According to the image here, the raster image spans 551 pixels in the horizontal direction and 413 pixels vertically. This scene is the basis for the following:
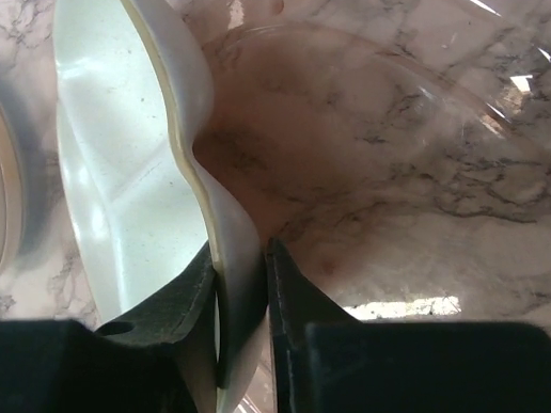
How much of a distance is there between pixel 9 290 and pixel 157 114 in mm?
367

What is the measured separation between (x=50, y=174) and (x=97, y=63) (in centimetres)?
18.5

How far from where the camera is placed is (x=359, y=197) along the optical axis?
0.209 meters

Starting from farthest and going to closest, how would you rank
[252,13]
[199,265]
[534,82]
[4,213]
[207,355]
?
[4,213], [252,13], [534,82], [199,265], [207,355]

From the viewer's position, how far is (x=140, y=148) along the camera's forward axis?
0.201 m

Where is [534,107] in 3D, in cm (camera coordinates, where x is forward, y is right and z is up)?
(16.3, 10.1, 3.9)

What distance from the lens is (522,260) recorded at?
0.579ft

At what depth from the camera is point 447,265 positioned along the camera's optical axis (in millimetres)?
193

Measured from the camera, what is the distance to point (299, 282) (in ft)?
0.335

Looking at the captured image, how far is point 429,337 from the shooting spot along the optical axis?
1.33 inches

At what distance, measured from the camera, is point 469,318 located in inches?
7.61

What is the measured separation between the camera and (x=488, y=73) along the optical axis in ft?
0.554

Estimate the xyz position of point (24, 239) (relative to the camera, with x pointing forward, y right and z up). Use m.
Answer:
(0.401, -0.246, -0.032)

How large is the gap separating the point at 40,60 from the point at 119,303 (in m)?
0.229

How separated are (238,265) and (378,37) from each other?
128 mm

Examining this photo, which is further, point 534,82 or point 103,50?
point 103,50

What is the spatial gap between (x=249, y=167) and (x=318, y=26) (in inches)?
3.31

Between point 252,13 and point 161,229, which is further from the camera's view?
point 252,13

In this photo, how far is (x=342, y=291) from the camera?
22.5 centimetres

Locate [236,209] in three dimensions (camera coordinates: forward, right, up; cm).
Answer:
(13.3, -1.2, -0.1)

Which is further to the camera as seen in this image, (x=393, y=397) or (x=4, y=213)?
(x=4, y=213)

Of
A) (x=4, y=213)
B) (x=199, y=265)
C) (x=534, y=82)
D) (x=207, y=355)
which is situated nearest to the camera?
(x=207, y=355)

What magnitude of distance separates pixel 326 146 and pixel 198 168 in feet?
0.323
